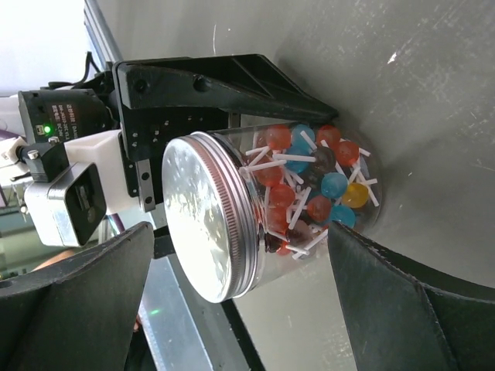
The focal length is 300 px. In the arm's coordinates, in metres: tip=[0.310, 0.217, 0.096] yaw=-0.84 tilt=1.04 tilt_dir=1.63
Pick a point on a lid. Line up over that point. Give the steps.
Lid: pixel (206, 201)
Spot straight below the gripper: (344, 196)
Gap right in the picture ~ 0.000 m
Gap up in the picture ~ 0.018 m
Picture right, in the arm's axes = (cos(yaw), sin(yaw)) = (cos(-0.84), sin(-0.84)) = (0.667, -0.745)
Picture up, in the arm's axes = (-sin(yaw), cos(yaw)) = (0.745, 0.667)
Move = gap right * picture right + gap up * picture up = 0.000 * (0.667, -0.745) + 0.018 * (0.745, 0.667) = (0.013, 0.012) m
New position = tip + move = (0.310, 0.217) + (0.013, 0.012) = (0.323, 0.229) m
Distance to move = sqrt(0.013**2 + 0.012**2) = 0.018 m
Lined up already (within 0.02 m)? 0.018 < 0.02, so yes
